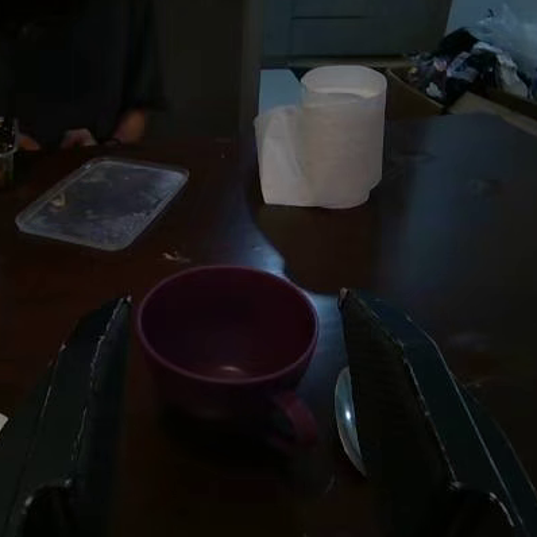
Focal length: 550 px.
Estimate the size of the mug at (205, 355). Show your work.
Actual span ≈ 7.9 cm
Edge pixels: (144, 355), (310, 357)
Span in the image = √((310 - 144)² + (357 - 355)²) = 166 px
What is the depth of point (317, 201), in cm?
51.6
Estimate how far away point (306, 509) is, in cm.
26.1
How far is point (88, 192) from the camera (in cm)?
55.2
